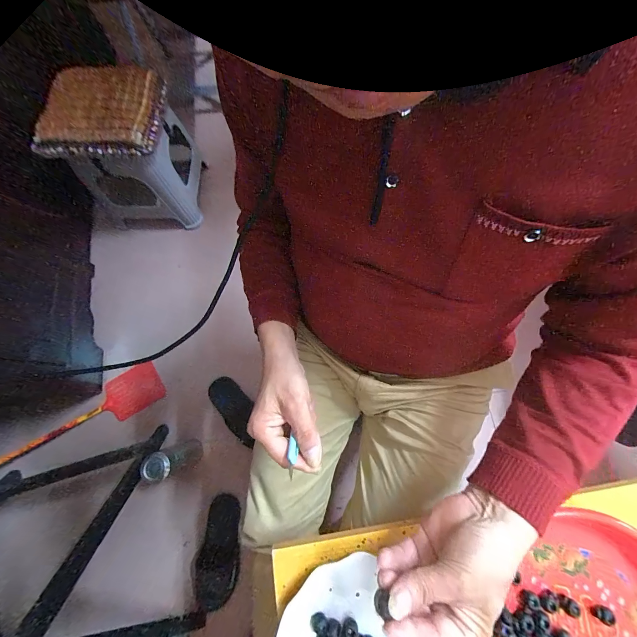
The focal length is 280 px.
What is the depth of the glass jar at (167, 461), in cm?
70.7
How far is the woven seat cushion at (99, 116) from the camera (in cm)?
76.2
